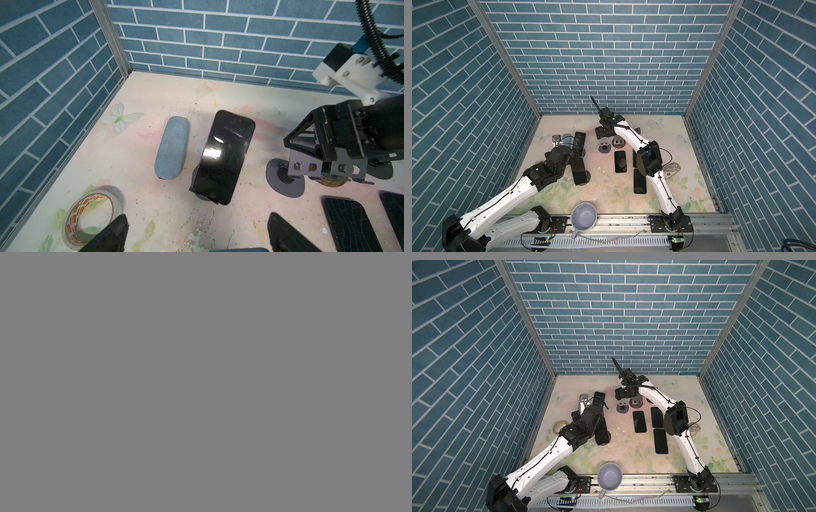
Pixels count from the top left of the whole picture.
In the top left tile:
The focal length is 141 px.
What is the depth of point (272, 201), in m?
0.295
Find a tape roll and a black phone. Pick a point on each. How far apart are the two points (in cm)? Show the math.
Tape roll: at (92, 215), depth ≈ 28.2 cm
Black phone: at (224, 155), depth ≈ 24.5 cm
Difference across the image ≈ 28.2 cm
Depth difference = 28.2 − 24.5 = 3.7 cm
Total distance = √(difference across the image² + depth difference²) = √(28.2² + 3.7²) = 28.4 cm
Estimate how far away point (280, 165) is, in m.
0.328
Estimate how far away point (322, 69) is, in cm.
19.5
